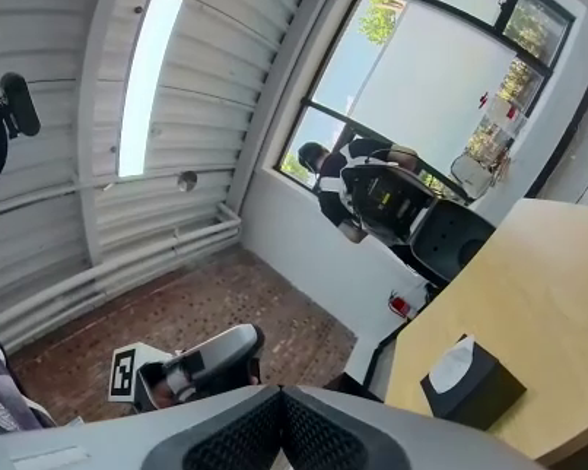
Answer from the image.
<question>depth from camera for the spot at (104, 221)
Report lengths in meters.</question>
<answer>approx. 1.60 m</answer>
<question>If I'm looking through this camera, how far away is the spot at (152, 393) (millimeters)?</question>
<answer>approx. 165 mm</answer>
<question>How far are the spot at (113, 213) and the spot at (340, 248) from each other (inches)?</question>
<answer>approx. 93 in</answer>
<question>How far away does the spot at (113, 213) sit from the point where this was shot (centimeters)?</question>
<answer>approx. 165 cm</answer>
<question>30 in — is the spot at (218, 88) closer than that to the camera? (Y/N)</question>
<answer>N</answer>
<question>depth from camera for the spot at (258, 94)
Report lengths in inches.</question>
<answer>approx. 92 in</answer>
